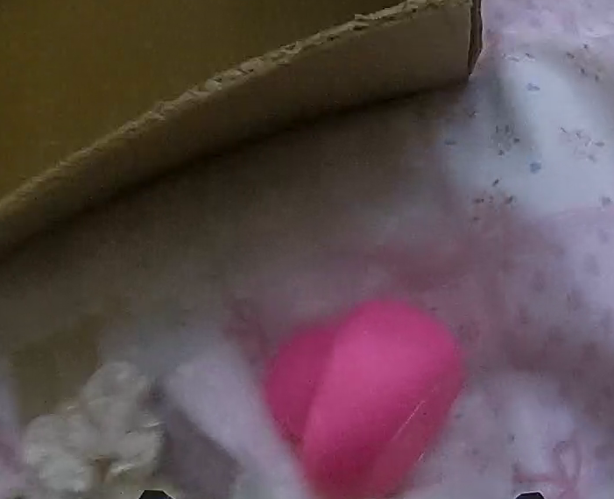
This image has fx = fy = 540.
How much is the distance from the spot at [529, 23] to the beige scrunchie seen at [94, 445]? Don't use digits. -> One hundred seventy-four millimetres.
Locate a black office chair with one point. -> Not in this picture.
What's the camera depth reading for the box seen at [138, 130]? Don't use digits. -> Eighty-eight millimetres.
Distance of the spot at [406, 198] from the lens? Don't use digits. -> One hundred thirty millimetres.
